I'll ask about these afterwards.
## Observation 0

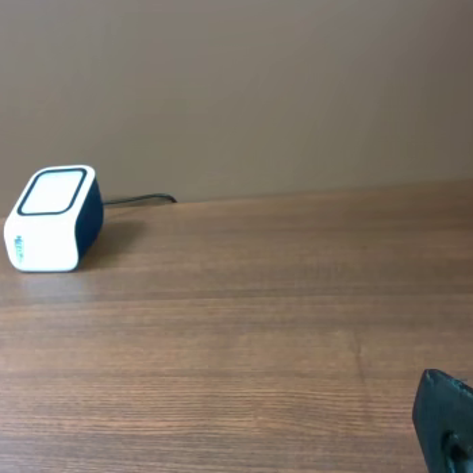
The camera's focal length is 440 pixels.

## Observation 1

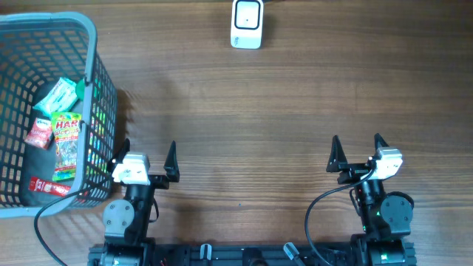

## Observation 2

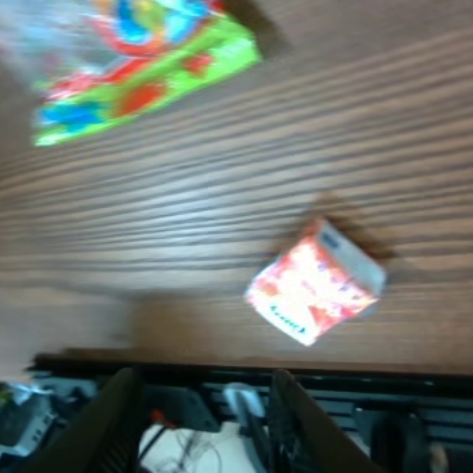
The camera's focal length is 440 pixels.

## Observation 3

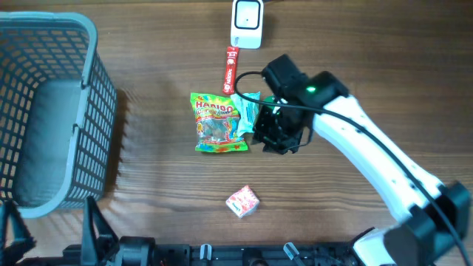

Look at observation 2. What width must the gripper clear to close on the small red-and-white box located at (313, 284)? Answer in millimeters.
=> 73
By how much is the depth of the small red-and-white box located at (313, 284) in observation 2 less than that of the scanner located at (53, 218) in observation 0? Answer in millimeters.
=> 233
